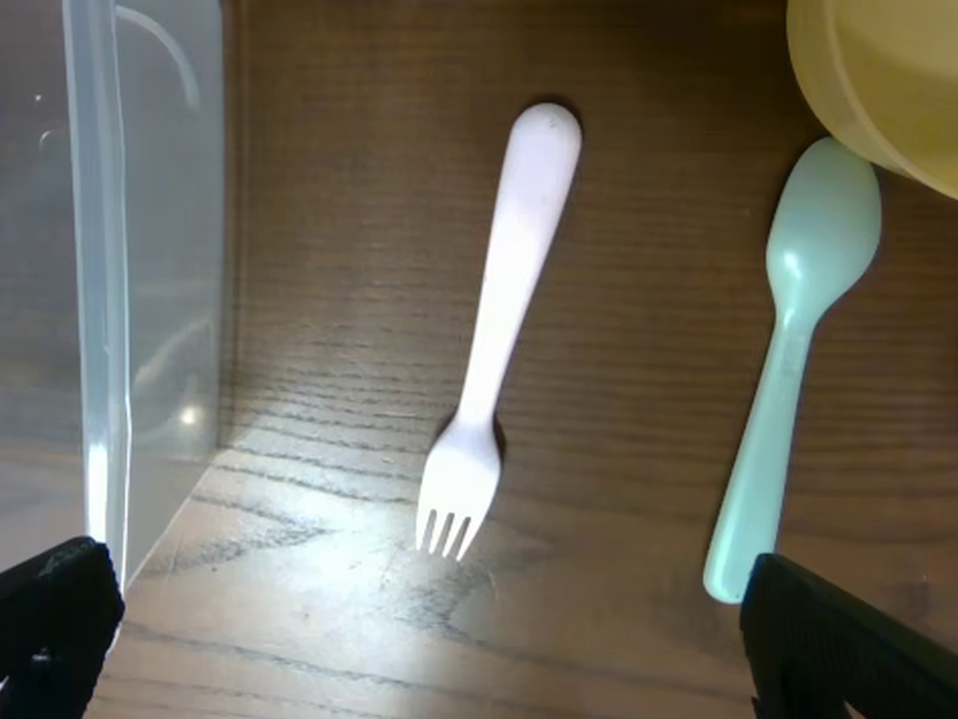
### Should the end effector go left or right so it's aligned with the yellow bowl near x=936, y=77? Tell me briefly.
That's right.

### Should the end effector go left or right so it's aligned with the white fork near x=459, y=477? Tell me briefly.
That's right.

### How far forward must the end effector still travel before its fingertips come level with the yellow bowl, in cm? Tell me briefly.
Roughly 13.9cm.

### Does pointing the jaws straight at the yellow bowl require an upward or a downward shift in the gripper camera image? Answer in a sentence.
It has to go up to point at the yellow bowl.

